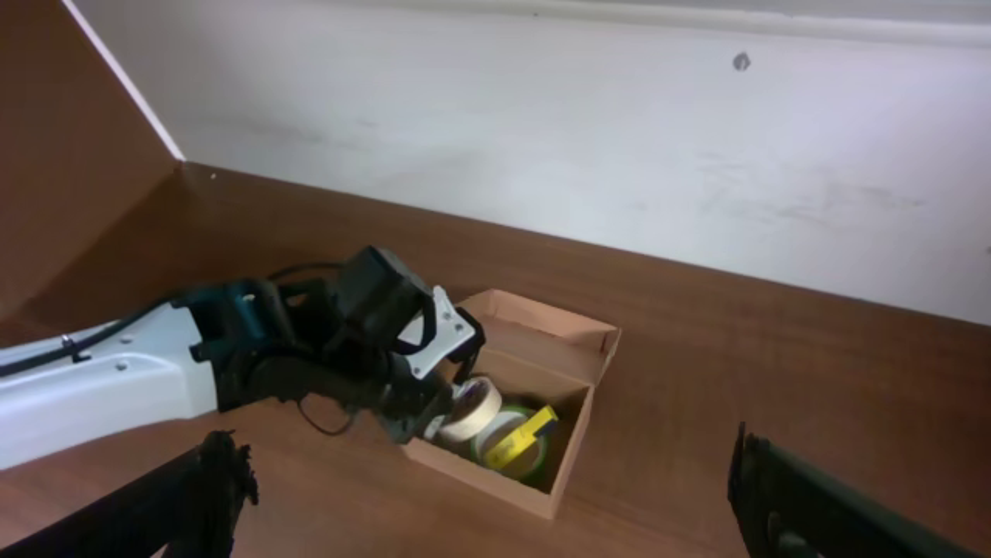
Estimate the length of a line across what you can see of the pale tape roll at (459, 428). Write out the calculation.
Physical span ~ 8.7 cm
Opposite edges: (458, 442), (488, 381)
Span in pixels = sqrt((488 - 458)**2 + (442 - 381)**2) = 68 px
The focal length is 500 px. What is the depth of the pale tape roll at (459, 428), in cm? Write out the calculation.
Distance = focal length * physical span / span in pixels = 500 * 8.7 / 68 = 64.0 cm
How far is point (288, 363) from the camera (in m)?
0.35
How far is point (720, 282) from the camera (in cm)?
77.4
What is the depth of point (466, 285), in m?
0.81
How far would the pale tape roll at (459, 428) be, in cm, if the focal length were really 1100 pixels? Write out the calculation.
Distance = focal length * physical span / span in pixels = 1100 * 8.7 / 68 = 140.7 cm
